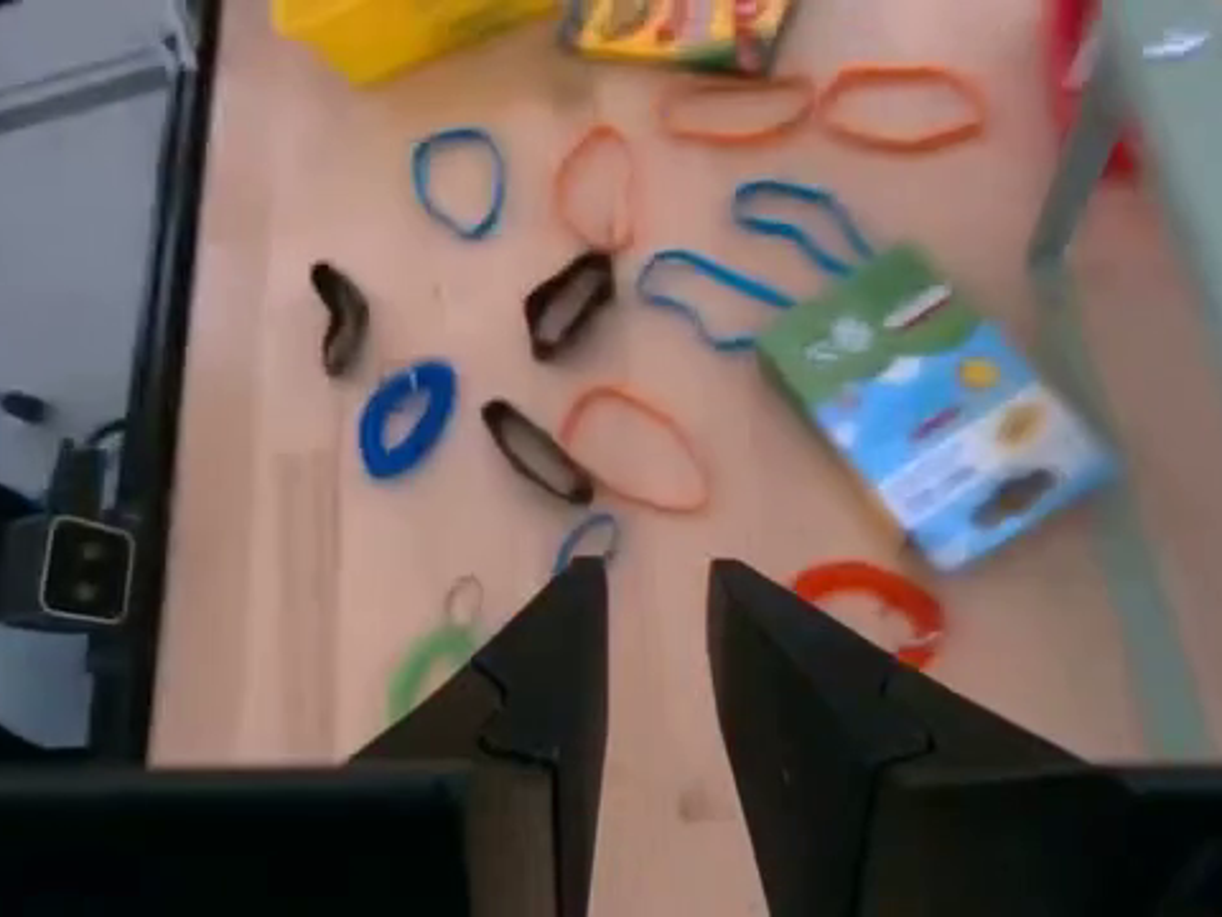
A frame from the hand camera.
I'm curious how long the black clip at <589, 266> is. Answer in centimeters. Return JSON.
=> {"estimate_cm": 5.2}
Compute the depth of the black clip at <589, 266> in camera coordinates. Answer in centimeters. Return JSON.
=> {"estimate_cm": 37.7}
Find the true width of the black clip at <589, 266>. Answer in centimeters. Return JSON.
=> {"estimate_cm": 2.8}
